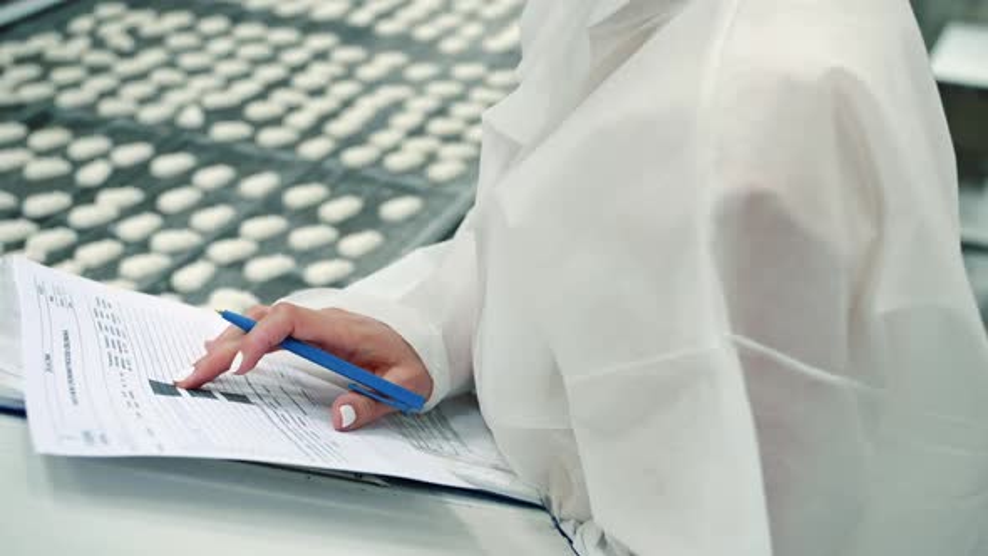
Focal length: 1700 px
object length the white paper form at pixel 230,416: 11 inches.
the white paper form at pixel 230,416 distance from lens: 35 inches.
